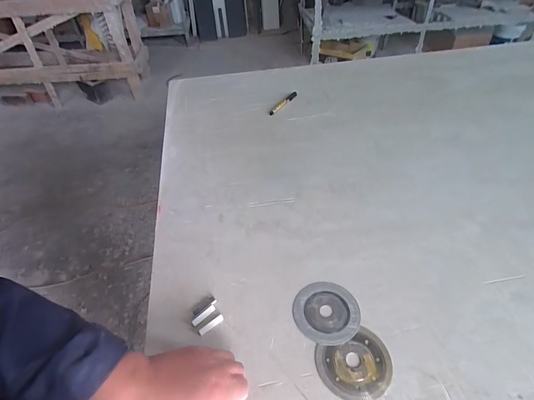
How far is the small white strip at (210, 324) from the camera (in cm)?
47.7
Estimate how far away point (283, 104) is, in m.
0.880
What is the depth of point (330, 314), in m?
0.484
